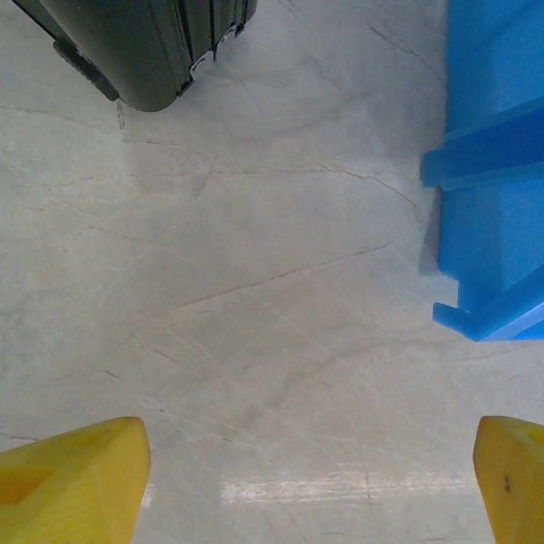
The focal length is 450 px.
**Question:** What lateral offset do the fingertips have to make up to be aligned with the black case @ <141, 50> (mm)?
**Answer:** left 43

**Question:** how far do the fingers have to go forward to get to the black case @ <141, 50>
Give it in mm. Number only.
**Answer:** 57

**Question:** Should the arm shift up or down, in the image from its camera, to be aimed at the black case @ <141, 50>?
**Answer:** up

